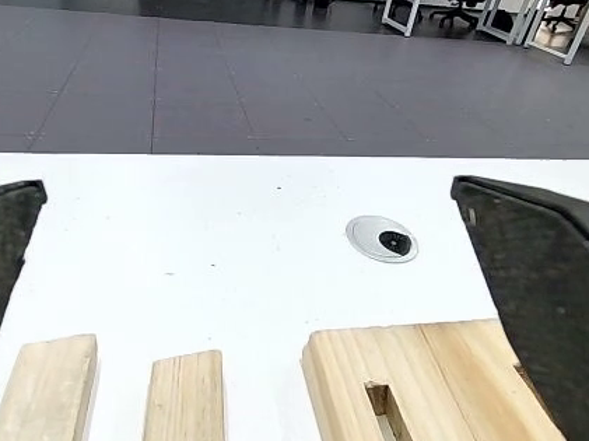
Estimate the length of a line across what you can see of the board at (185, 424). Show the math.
Physical size ≈ 3.6 cm
Edge pixels: (146, 424), (224, 424)
Size in the image = 224 − 146 = 78 px
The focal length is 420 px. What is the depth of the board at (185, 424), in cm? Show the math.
Depth = focal length × physical size ÷ size in the image = 420 × 3.6 ÷ 78 = 19.4 cm
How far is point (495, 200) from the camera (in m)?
0.081
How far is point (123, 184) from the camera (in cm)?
40.4
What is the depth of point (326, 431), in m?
0.214
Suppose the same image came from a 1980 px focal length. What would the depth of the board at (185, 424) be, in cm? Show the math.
Depth = focal length × physical size ÷ size in the image = 1980 × 3.6 ÷ 78 = 91.4 cm
